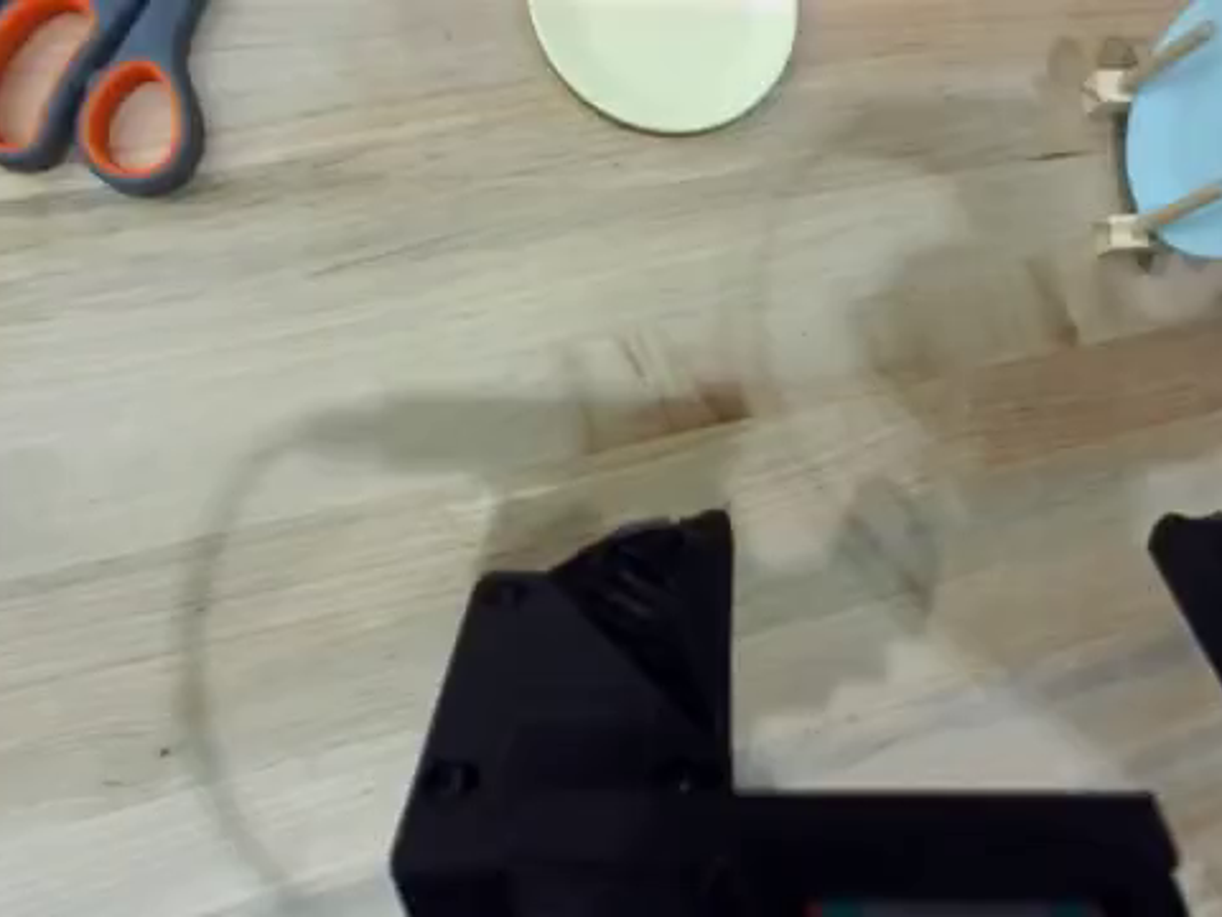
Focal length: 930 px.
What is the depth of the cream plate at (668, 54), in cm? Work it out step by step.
Actual span: about 10.0 cm
Edge pixels: (551, 67), (785, 67)
Span in pixels = 785 - 551 = 234 px
Depth = focal length * actual span / span in pixels = 930 * 10.0 / 234 = 39.7 cm
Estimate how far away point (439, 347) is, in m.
0.374
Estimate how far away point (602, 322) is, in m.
0.389
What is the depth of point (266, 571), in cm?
35.7
